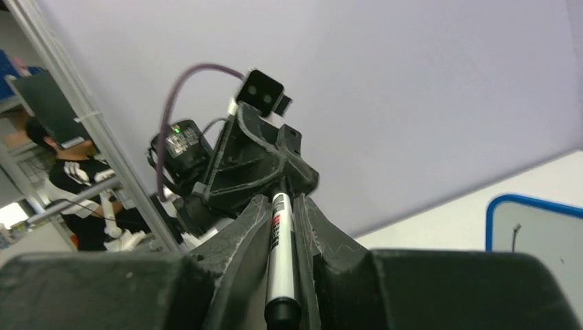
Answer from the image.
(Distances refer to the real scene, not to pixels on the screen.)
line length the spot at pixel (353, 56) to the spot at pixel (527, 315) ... 67.9cm
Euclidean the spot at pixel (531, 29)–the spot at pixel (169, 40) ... 78.1cm
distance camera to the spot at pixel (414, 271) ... 3.1cm
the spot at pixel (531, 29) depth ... 63.8cm
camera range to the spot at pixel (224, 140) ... 26.7cm
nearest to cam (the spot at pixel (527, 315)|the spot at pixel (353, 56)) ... the spot at pixel (527, 315)
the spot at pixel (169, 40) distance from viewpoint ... 63.3cm
